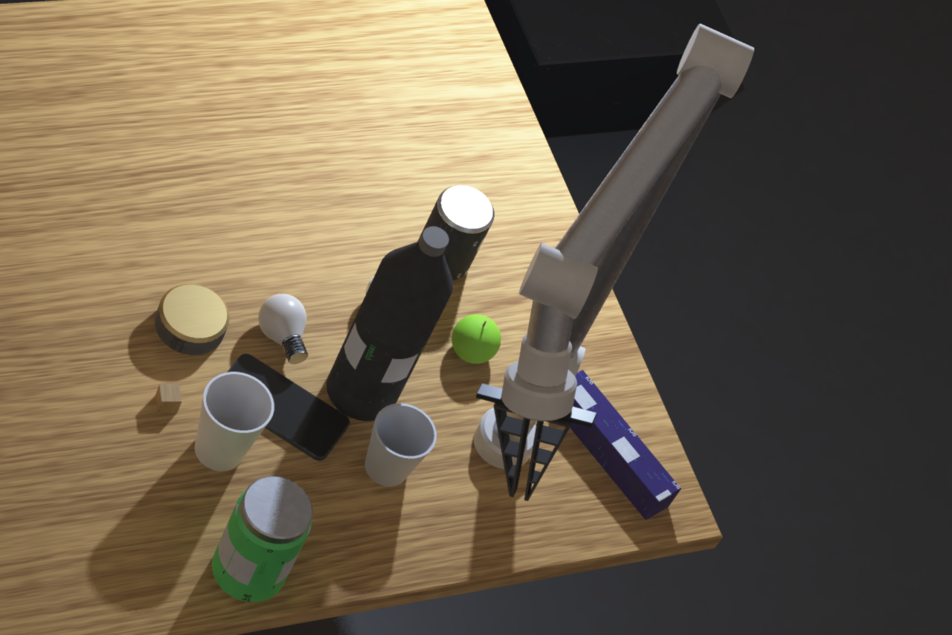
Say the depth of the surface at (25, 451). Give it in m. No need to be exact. 2.7 metres.
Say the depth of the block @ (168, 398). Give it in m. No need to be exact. 2.8 metres.
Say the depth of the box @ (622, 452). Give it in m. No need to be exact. 2.9 metres.
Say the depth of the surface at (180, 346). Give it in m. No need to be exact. 2.9 metres.
